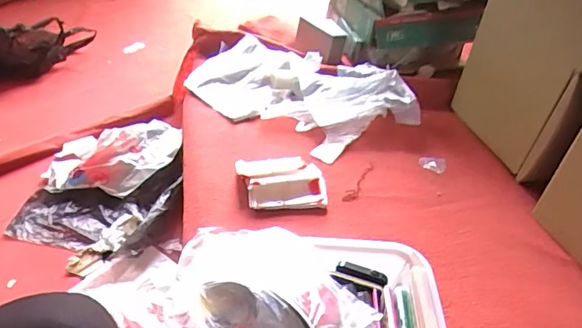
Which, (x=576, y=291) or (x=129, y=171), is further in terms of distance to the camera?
(x=129, y=171)

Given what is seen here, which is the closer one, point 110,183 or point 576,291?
point 576,291

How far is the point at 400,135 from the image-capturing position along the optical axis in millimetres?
959

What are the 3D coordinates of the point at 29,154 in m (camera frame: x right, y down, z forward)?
(-0.646, -0.023, 1.155)

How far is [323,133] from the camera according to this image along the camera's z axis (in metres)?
0.924

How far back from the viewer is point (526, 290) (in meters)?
0.635

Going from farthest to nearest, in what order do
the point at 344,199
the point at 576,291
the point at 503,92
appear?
the point at 503,92
the point at 344,199
the point at 576,291

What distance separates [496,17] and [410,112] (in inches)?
10.55

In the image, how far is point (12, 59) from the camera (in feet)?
4.395

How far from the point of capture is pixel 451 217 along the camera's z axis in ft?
2.479

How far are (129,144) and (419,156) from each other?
63.3 cm

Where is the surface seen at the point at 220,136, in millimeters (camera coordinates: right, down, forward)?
(-139, -54, 921)

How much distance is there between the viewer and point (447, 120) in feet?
3.222

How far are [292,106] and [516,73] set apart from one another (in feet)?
1.913

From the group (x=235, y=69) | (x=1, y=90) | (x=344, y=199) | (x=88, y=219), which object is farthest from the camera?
(x=1, y=90)

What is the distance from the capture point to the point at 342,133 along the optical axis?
0.925 m

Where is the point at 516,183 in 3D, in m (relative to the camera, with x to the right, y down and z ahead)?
(0.404, 0.034, 0.839)

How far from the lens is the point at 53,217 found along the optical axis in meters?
0.958

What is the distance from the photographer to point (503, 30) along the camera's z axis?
1.009 metres

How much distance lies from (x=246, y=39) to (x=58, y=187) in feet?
1.791

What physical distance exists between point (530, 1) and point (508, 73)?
0.822 feet

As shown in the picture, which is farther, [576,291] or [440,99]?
[440,99]

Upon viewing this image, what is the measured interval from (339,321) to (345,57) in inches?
35.83
